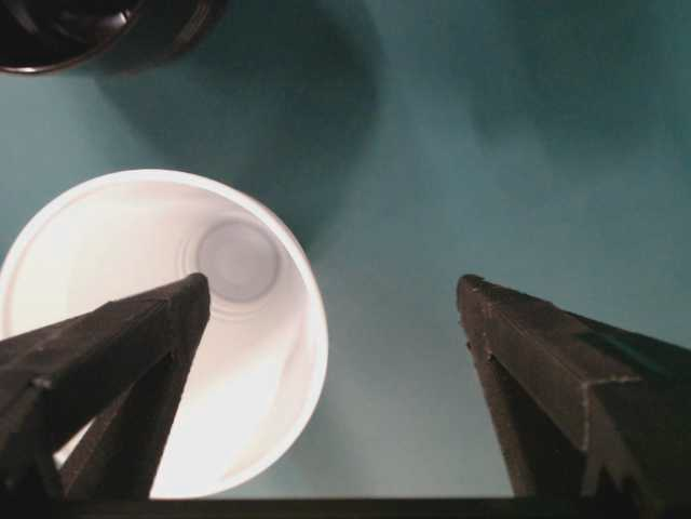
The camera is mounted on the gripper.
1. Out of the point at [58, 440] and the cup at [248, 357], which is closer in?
point at [58, 440]
